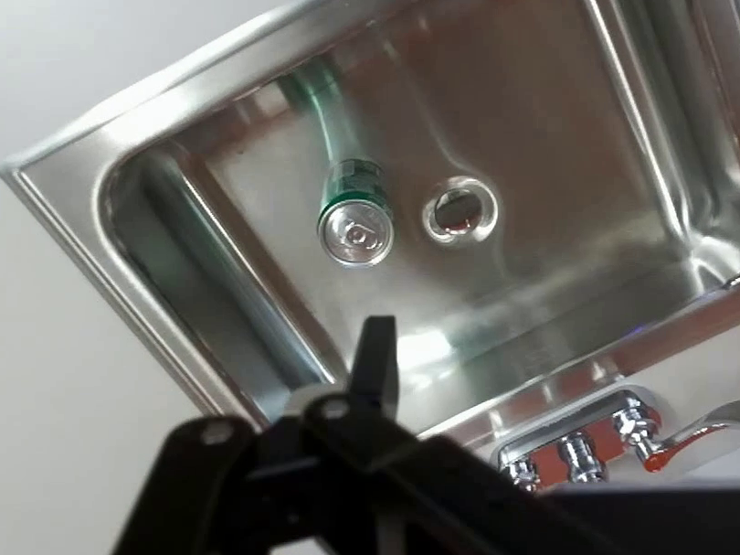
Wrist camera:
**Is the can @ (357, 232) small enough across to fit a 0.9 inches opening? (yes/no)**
No.

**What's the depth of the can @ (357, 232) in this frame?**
I'd estimate 48.3 centimetres.

